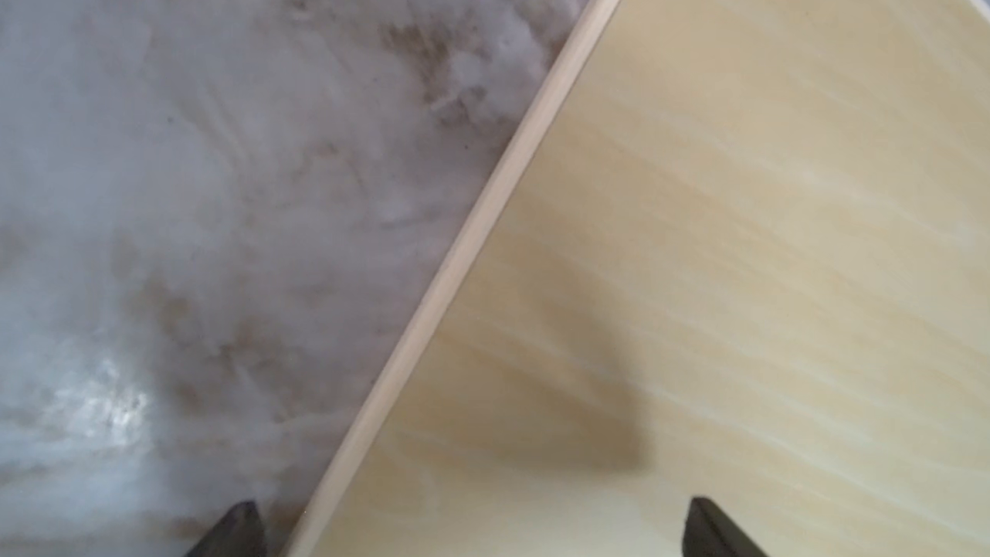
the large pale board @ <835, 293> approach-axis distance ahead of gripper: 1.4 in
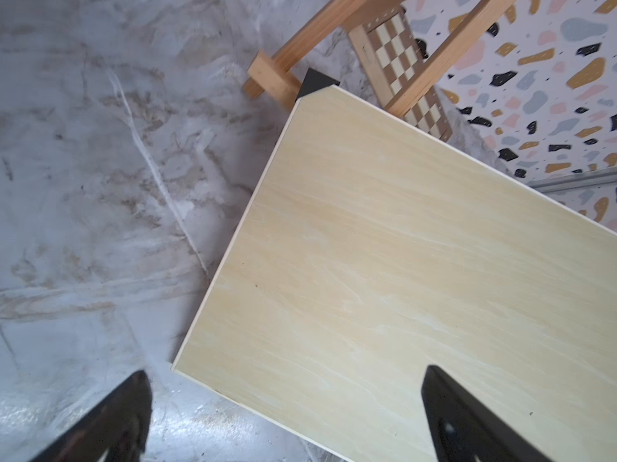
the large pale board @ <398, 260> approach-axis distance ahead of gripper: 5.7 in
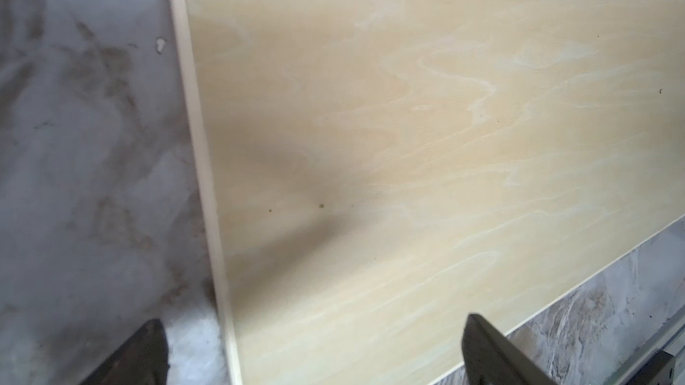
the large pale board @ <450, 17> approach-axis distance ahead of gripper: 3.1 in
